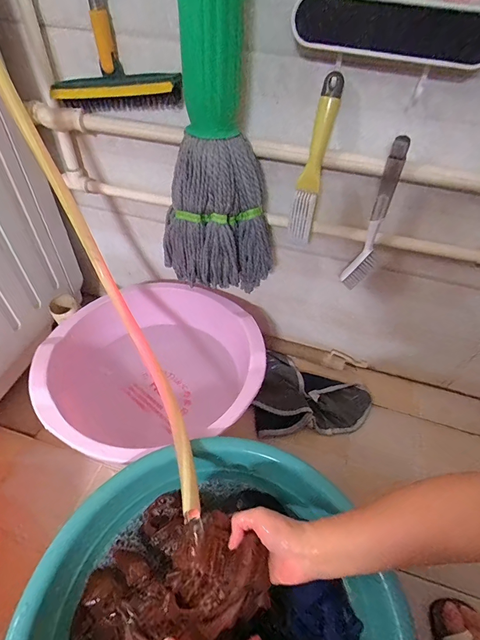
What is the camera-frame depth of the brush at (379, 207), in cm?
53.7
